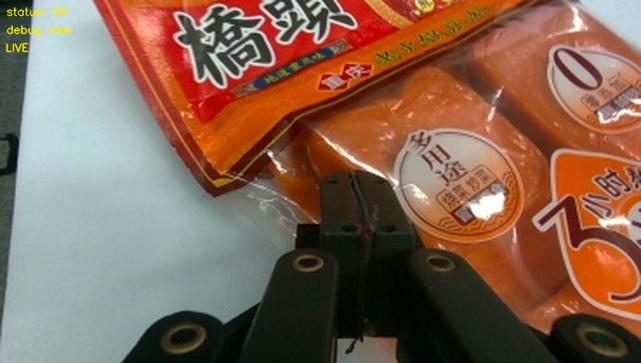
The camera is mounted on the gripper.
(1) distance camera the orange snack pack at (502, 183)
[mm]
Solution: 105
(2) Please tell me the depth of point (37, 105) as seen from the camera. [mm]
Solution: 130
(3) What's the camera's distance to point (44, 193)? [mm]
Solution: 115
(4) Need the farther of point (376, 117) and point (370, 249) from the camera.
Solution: point (376, 117)
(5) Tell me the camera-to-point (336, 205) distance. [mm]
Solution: 83
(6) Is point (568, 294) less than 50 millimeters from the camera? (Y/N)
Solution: N
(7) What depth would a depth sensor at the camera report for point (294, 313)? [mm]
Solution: 56
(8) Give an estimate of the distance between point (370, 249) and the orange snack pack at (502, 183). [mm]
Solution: 52
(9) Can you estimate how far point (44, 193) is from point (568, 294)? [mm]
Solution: 150
